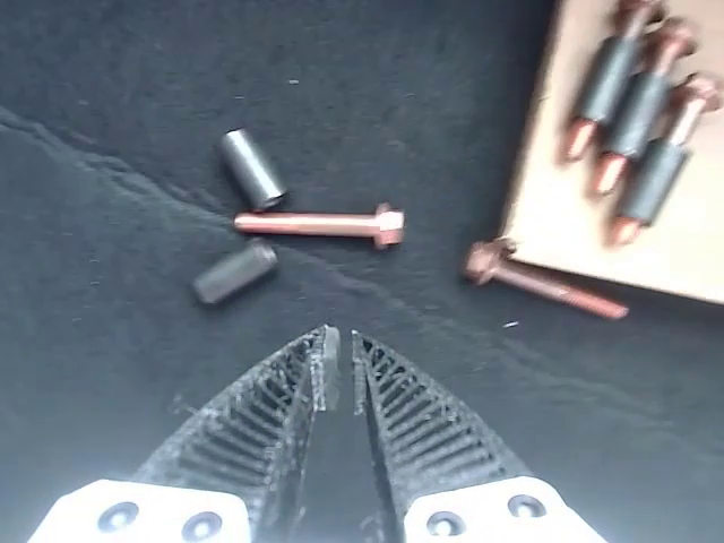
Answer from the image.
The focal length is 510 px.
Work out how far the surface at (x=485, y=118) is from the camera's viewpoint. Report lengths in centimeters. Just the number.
23.6

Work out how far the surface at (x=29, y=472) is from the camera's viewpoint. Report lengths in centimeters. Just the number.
26.9

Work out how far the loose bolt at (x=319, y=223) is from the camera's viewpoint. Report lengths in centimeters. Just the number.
23.4

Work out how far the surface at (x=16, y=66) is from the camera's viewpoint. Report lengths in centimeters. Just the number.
25.7

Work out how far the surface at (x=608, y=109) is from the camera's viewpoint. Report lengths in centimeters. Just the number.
20.8

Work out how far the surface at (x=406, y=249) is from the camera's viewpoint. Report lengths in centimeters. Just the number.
24.5

